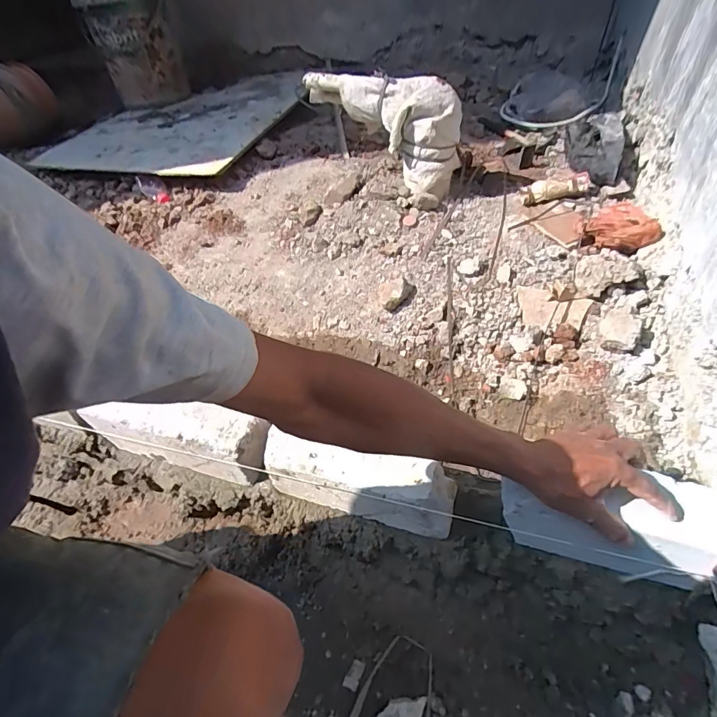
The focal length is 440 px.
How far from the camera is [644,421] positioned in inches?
25.91

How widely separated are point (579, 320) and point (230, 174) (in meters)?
0.97

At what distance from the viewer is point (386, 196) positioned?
101.2cm

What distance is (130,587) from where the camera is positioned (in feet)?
1.05

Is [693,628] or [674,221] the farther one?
[674,221]

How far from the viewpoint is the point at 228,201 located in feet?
3.88

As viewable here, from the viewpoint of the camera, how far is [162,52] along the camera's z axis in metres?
1.50

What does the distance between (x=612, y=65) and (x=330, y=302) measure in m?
1.27

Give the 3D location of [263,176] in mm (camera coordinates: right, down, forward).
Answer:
(-266, -510, 1234)

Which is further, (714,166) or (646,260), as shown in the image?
(646,260)

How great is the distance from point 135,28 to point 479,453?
5.824 ft

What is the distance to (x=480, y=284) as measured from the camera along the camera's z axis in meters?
0.87

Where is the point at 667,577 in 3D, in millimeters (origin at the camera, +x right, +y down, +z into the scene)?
(332, 236, 474)

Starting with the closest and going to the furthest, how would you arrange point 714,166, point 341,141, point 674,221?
point 714,166, point 674,221, point 341,141

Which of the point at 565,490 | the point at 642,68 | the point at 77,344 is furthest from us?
the point at 642,68

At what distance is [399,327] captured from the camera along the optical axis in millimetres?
873

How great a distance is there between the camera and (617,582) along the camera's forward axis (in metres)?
0.51

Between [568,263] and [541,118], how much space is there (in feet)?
2.09

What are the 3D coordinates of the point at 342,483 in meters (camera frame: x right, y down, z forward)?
(-0.019, 0.157, 0.552)

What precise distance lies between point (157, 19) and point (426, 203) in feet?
3.96

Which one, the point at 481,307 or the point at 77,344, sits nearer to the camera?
the point at 77,344

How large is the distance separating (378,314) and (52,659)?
0.71 m

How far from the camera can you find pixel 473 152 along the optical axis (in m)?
1.24
